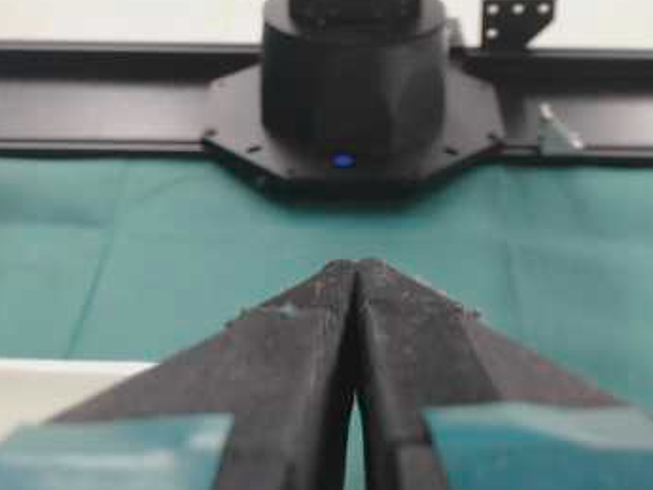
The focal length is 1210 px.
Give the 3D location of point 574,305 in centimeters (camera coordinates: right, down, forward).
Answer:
(14.4, 3.5, 69.9)

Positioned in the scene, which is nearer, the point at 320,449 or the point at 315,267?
the point at 320,449

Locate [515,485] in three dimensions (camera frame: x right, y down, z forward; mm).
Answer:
(14, 18, 92)

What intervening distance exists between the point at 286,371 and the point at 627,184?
744 millimetres

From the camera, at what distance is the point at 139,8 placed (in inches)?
132.34

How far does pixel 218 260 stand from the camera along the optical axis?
73.7 centimetres

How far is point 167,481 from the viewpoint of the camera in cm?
9.2

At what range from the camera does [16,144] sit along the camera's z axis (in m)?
0.852

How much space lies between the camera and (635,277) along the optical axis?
0.727m

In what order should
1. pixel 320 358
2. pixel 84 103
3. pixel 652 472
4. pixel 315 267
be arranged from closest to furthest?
pixel 652 472 < pixel 320 358 < pixel 315 267 < pixel 84 103

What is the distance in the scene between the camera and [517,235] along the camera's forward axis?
2.518ft

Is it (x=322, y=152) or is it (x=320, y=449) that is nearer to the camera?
(x=320, y=449)

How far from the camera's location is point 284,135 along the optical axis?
2.638 feet

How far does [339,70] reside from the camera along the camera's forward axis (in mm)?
757

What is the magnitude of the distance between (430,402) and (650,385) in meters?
0.553

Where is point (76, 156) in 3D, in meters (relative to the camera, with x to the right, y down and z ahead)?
(-0.176, -0.063, 0.850)

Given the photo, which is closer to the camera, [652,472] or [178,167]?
[652,472]

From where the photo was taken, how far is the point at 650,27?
3149 millimetres

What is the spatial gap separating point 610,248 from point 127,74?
0.413 metres

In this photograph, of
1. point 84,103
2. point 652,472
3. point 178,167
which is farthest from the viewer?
point 84,103

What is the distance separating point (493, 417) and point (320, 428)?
25mm

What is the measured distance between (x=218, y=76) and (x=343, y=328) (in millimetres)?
816

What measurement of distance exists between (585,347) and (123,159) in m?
0.357
